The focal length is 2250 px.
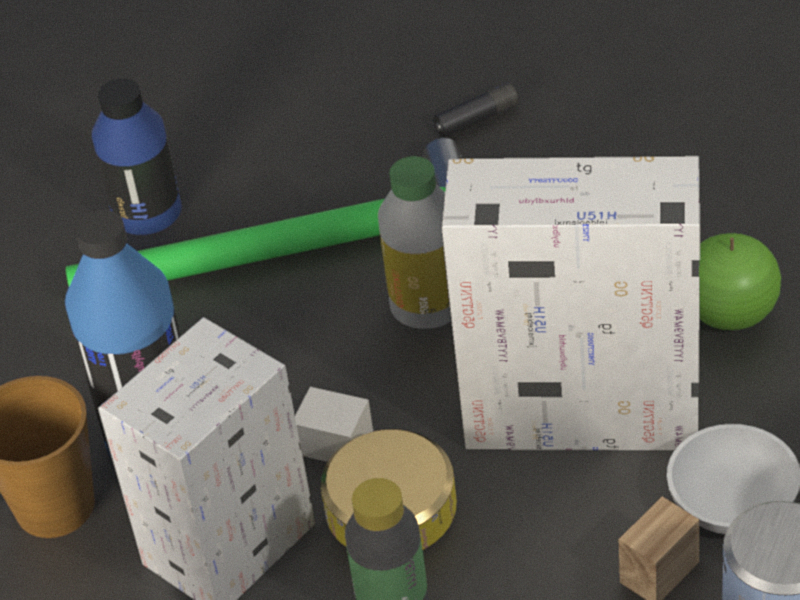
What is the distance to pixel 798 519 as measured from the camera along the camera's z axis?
127.1cm

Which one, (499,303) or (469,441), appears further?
(469,441)

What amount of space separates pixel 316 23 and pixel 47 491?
54.1 cm

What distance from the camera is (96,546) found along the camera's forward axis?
145.9 centimetres

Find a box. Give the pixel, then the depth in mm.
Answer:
[210, 463], 1327 mm

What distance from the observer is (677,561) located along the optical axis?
1.380 metres

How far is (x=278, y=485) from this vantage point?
1.399 m

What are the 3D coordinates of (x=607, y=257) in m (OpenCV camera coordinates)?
(0.124, -0.025, 1.347)

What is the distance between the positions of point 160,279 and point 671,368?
1.072 ft

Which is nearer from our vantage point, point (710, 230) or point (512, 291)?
point (512, 291)

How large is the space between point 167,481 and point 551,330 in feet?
0.842

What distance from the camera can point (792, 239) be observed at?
159.5 centimetres

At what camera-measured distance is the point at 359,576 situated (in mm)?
1362

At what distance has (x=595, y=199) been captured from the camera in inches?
52.89

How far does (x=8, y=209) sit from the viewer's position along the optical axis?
5.548ft

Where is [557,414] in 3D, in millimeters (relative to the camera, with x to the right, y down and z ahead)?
(102, 74, 1454)

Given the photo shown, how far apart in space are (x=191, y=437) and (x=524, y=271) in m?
0.225

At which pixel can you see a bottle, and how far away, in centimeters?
[384, 544], 133.7 centimeters

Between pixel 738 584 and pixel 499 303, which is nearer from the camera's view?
pixel 738 584
